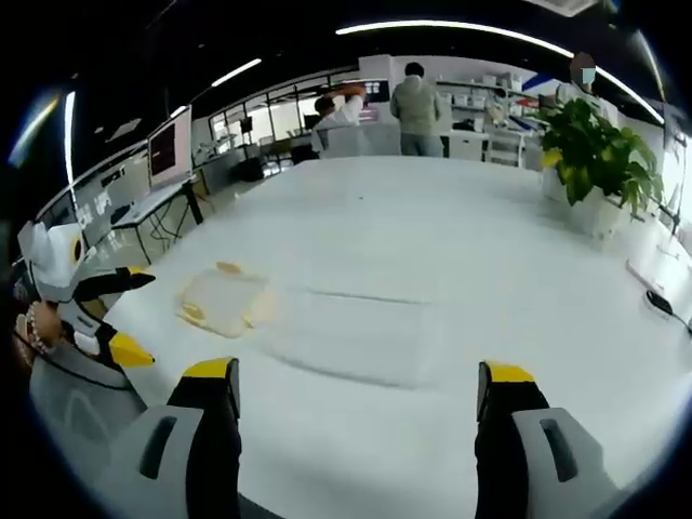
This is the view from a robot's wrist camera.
Q1. Between the spot at column 475, row 359 and the spot at column 510, row 119, how far is it (millimetres)? Answer in a sentence.
A1. The real-world distance between the spot at column 510, row 119 and the spot at column 475, row 359 is approximately 5700 mm.

Q2. Work out how far the spot at column 412, row 387 is from the camera's viewpoint. Give it in millimetres. Answer in a sentence.
A2. The spot at column 412, row 387 is at a depth of 185 mm.

Q3. What's the z-distance of the spot at column 449, row 269 from the camera (millimetres)? Answer in a sentence.
A3. Relative to the camera, the spot at column 449, row 269 sits at a depth of 312 mm.

